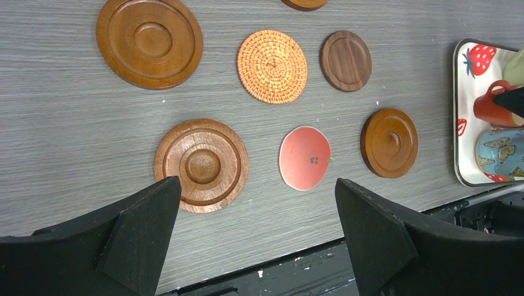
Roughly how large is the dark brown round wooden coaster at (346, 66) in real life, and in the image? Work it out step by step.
True size ~ 8.8 cm
Edge pixels: (346, 31), (346, 90)
Size in the image = 90 - 31 = 59 px
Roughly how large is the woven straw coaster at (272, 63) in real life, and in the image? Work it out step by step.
True size ~ 9.6 cm
Edge pixels: (272, 30), (272, 103)
Size in the image = 103 - 30 = 73 px
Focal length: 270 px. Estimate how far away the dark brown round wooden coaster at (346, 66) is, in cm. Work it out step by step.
Distance from the camera = focal length * true size / size in the image = 270 * 8.8 / 59 = 40.3 cm
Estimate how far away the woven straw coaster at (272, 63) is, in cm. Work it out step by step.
Distance from the camera = focal length * true size / size in the image = 270 * 9.6 / 73 = 35.5 cm
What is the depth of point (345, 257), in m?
0.39
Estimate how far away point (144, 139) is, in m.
0.30
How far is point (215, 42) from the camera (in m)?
0.33
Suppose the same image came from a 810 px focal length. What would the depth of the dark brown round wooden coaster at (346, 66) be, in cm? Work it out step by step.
Distance from the camera = focal length * true size / size in the image = 810 * 8.8 / 59 = 120.8 cm
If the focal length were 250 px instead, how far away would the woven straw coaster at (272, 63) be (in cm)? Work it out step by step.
Distance from the camera = focal length * true size / size in the image = 250 * 9.6 / 73 = 32.9 cm
